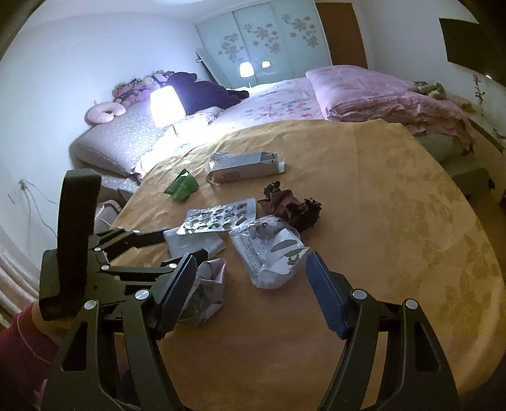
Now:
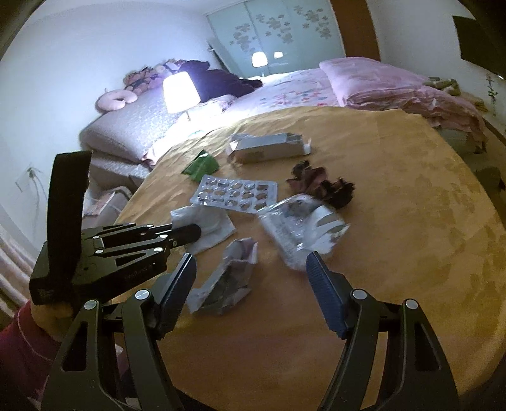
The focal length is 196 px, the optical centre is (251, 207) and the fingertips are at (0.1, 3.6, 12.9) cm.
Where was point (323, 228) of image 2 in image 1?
[283, 251]
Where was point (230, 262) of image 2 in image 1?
[200, 281]
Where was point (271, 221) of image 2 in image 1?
[241, 242]
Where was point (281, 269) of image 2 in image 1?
[250, 286]
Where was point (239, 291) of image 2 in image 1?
[210, 306]
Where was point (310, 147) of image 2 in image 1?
[285, 166]
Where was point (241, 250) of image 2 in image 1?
[210, 271]
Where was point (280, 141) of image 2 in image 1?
[255, 161]
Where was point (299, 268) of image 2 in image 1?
[264, 286]
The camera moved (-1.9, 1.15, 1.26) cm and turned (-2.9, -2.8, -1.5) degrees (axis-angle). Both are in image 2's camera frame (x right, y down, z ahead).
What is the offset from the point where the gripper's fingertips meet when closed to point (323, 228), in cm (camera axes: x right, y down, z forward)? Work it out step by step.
Match in image 1: (283, 251)
Lens distortion: too large to triangulate
Depth ≈ 12.8 cm
Right of the camera ≈ 5.0 cm
Down from the camera ≈ 1.4 cm
Offset = (right, down, depth) − fingertips = (5.0, 1.4, 12.8) − (0.1, 3.6, 12.9) = (4.9, -2.2, -0.1) cm
Would the fingertips close on that exact spot? no
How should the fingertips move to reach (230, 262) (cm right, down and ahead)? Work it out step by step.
Match in image 1: (200, 281)
Lens distortion: too large to triangulate
Depth ≈ 13.1 cm
Right of the camera ≈ -1.5 cm
Down from the camera ≈ 3.8 cm
Offset = (right, down, depth) − fingertips = (-1.5, 3.8, 13.1) − (0.1, 3.6, 12.9) = (-1.6, 0.2, 0.2) cm
Would the fingertips close on that exact spot? yes
